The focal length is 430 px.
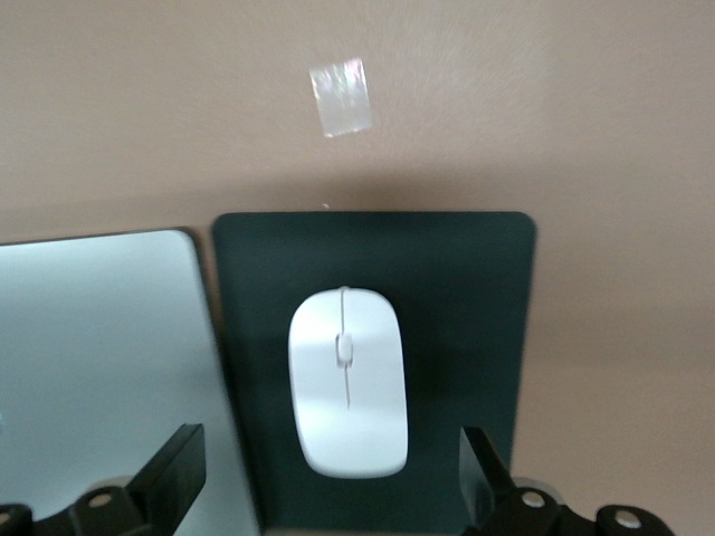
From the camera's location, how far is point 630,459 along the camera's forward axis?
25.3 cm

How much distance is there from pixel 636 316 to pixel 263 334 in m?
0.199

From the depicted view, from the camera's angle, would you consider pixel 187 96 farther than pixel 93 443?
No

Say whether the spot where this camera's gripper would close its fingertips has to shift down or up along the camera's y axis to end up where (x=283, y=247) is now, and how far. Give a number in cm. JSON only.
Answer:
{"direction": "up", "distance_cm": 7.5}

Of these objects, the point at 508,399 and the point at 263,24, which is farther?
the point at 508,399

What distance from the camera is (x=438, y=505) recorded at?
0.885 feet

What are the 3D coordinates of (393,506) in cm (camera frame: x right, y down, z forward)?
(2.1, 14.8, 27.2)

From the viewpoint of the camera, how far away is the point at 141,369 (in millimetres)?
238

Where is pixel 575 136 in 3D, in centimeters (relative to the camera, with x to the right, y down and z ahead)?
(10.0, -6.3, 20.0)

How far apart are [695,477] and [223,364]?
0.283 m

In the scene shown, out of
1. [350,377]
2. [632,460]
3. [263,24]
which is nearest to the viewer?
[263,24]

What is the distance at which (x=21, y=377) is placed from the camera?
9.62 inches

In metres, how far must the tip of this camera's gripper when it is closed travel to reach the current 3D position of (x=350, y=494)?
0.131

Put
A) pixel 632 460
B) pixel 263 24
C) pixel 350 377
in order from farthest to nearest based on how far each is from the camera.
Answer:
pixel 632 460 → pixel 350 377 → pixel 263 24

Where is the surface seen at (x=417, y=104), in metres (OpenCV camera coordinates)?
(0.026, -0.078, 0.199)

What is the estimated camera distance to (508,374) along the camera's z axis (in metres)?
0.238

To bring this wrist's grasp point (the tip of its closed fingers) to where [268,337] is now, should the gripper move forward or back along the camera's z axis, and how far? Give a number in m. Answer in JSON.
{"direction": "forward", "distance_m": 0.075}

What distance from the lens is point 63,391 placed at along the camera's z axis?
246 mm

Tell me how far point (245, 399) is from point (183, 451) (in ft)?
0.397

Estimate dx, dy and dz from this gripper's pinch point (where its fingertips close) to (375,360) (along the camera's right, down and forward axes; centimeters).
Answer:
(1.8, -1.7, 5.8)

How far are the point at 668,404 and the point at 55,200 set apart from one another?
1.151 ft

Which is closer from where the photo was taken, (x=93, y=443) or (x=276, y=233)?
(x=276, y=233)

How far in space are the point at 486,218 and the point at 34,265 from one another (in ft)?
0.767

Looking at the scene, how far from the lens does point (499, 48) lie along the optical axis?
190mm

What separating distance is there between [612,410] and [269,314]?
0.200 m

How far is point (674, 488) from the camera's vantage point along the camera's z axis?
0.257 m

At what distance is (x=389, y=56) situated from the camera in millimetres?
194
